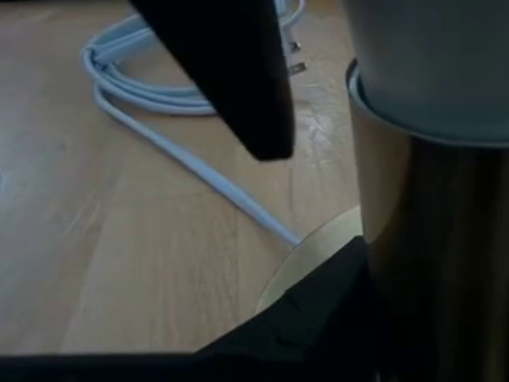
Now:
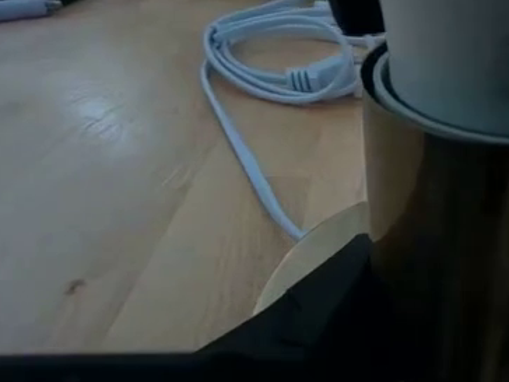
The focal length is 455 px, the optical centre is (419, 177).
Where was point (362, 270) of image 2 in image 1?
on the gripper
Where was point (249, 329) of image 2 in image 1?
on the gripper
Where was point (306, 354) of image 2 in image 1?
on the gripper
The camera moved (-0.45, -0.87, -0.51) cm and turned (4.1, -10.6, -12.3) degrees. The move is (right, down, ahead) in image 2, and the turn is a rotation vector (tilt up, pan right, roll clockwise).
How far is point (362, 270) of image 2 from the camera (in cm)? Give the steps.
Match in image 1: it moves with the camera, so can't triangulate
Estimated depth ≈ 8.5 cm
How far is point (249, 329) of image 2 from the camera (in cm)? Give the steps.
Match in image 1: it moves with the camera, so can't triangulate
Estimated depth ≈ 6.3 cm
